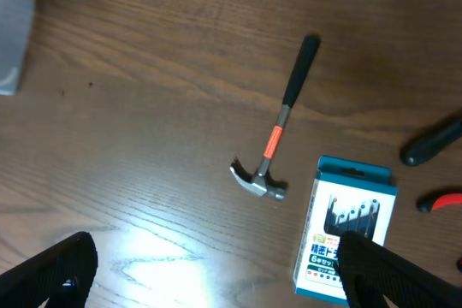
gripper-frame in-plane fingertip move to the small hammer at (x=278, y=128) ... Right by 2.8 in, down by 1.2 in
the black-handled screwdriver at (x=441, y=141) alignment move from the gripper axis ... Right by 9.0 in, down by 1.3 in
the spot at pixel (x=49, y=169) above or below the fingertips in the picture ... Above
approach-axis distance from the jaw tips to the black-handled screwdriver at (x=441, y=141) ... 7.3 in
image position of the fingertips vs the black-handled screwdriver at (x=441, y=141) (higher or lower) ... Lower
